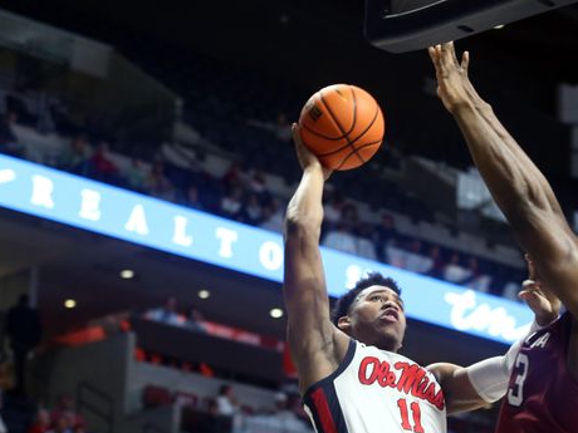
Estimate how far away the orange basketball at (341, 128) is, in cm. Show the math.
Opposite edges: (297, 126), (385, 126)
True size ≈ 28.2 cm
Size in pixels = 385 − 297 = 88 px
Focal length ≈ 1500 px
Depth = focal length × true size ÷ size in pixels = 1500 × 28.2 ÷ 88 = 480.7 cm
